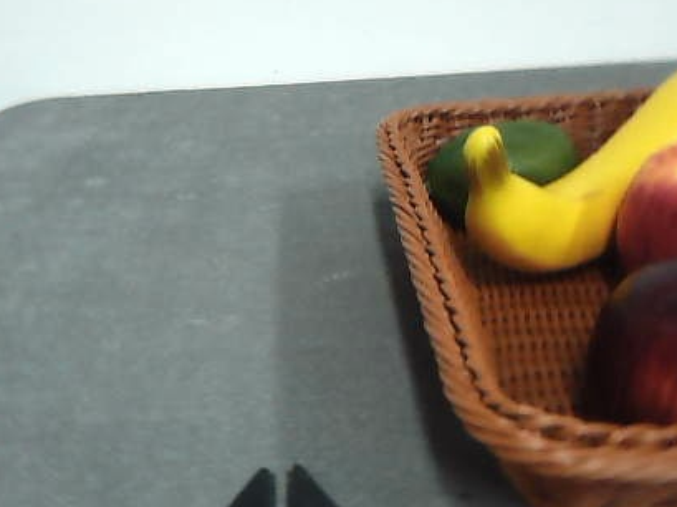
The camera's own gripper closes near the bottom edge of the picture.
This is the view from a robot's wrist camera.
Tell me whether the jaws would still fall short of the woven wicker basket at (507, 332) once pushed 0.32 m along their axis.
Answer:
No.
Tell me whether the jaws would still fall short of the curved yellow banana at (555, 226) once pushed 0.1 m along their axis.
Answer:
Yes.
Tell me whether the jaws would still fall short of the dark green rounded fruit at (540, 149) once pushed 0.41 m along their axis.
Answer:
No.
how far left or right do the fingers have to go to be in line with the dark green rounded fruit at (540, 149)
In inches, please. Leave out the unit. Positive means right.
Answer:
5.2
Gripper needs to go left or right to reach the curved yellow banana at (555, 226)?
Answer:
right
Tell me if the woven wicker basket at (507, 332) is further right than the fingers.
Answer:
Yes.
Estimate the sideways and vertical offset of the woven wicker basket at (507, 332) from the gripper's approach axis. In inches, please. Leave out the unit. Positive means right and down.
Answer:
3.9, 2.2
